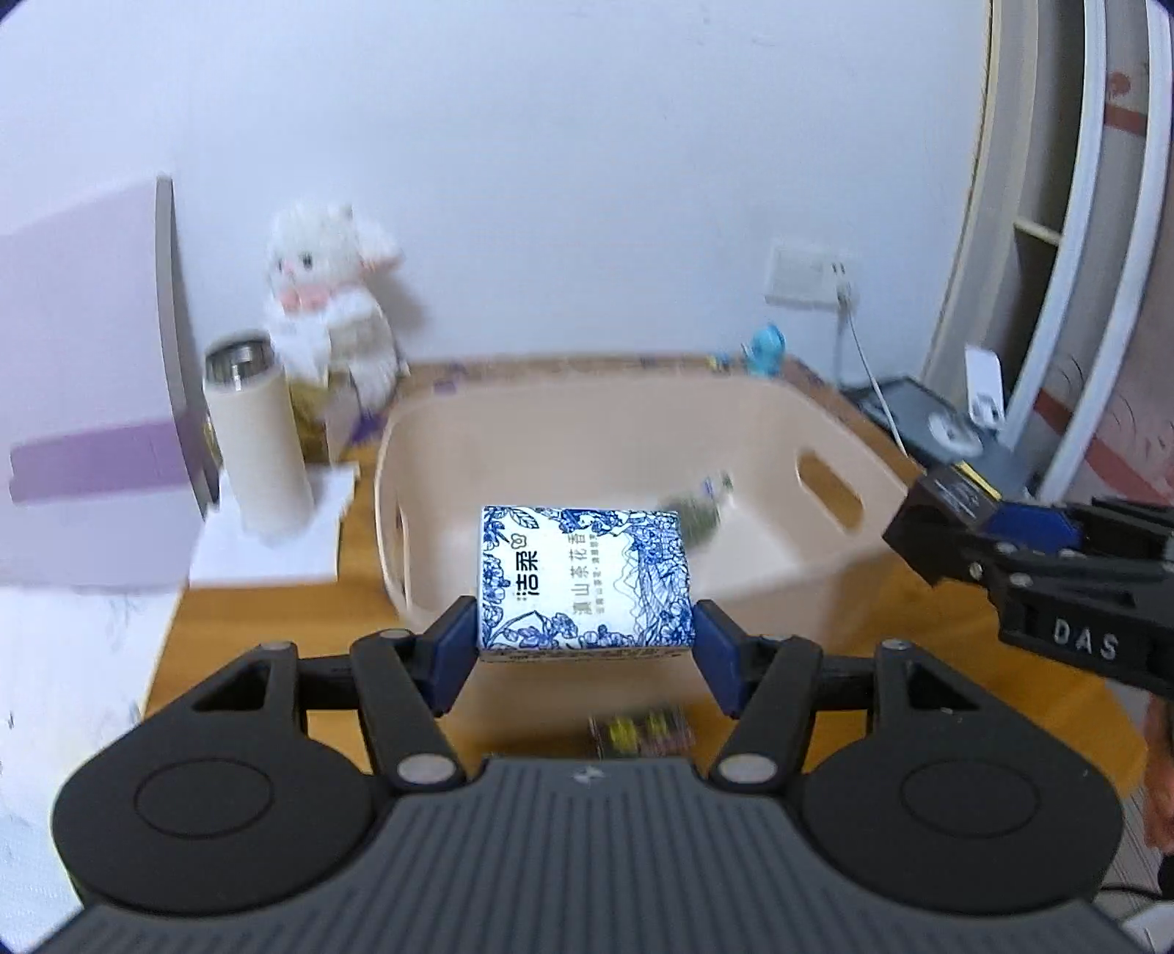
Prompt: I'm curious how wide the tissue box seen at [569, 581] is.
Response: around 5.9 cm

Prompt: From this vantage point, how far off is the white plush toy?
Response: around 48.3 cm

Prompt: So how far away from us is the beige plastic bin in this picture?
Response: around 40.6 cm

